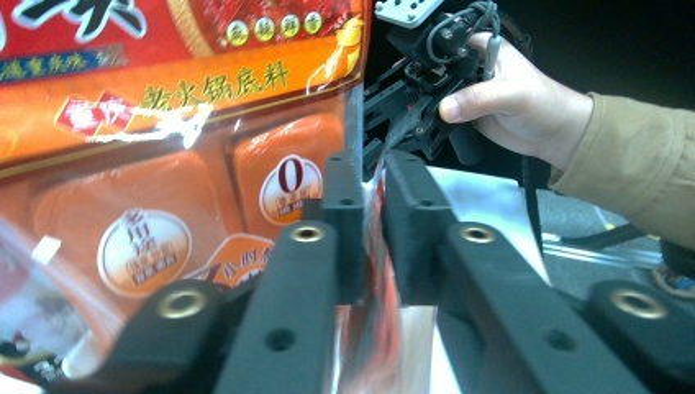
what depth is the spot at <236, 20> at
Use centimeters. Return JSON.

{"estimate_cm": 13.6}

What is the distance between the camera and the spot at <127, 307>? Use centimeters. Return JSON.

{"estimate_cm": 14.1}

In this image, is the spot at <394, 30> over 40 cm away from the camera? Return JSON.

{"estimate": false}

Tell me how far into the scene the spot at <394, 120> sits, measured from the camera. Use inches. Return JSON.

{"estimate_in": 12.1}

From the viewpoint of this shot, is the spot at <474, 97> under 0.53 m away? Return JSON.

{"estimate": true}

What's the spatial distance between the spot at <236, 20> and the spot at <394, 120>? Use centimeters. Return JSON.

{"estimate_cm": 19.0}

